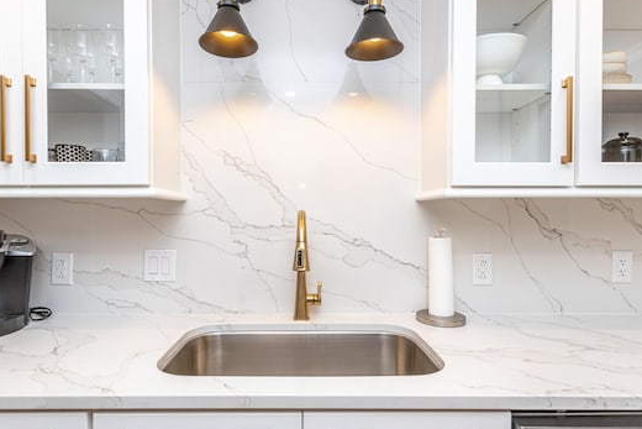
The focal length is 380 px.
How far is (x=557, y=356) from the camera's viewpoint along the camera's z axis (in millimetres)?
1053

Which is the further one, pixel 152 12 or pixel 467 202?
pixel 467 202

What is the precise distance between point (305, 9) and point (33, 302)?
1.47 meters

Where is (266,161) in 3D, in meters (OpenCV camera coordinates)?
(-0.21, -0.20, 1.42)

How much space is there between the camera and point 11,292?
3.93 ft

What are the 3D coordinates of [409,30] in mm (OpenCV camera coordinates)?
(323, -679, 1435)

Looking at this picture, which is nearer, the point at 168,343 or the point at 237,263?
the point at 168,343

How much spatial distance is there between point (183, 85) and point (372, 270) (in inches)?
38.5

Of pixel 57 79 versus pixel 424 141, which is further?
pixel 424 141

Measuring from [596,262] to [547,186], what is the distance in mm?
554

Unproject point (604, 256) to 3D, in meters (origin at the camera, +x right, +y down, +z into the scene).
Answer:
(1.05, 0.16, 1.47)

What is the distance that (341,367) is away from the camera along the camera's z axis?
1.32 m

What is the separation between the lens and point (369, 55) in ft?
3.96

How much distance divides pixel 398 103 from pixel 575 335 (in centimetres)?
97

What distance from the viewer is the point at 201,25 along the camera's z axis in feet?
4.63

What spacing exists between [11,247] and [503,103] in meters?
1.58

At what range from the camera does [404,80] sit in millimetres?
1439

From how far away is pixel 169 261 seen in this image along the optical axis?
1.40m

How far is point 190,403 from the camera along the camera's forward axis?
80 centimetres

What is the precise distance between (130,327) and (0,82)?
0.82 meters

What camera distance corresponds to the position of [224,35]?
1.12 meters
